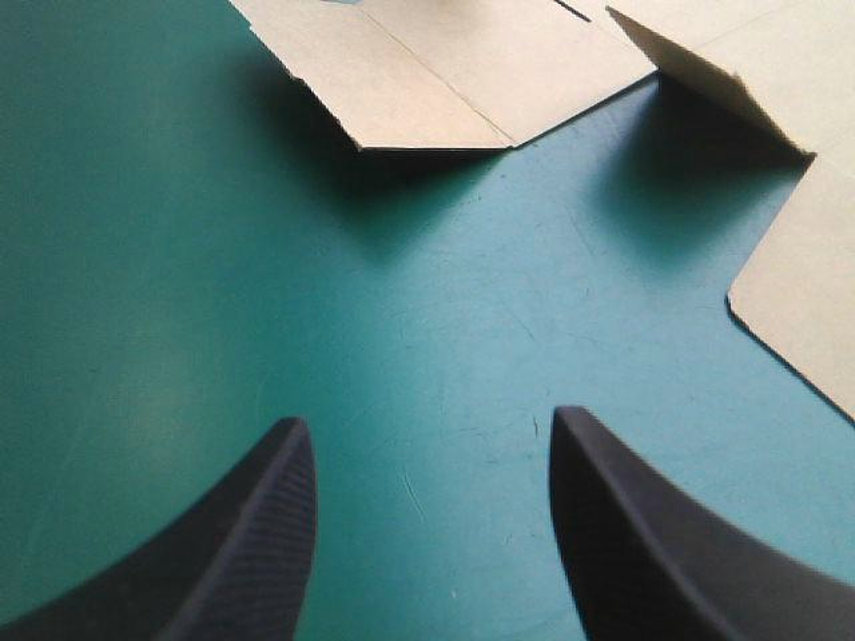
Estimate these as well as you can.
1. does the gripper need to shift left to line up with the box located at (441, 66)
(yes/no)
No
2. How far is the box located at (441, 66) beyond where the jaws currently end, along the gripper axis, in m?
0.321 m or so.
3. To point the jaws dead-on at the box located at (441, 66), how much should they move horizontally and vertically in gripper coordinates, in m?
Move 0.013 m right and 0.055 m up.
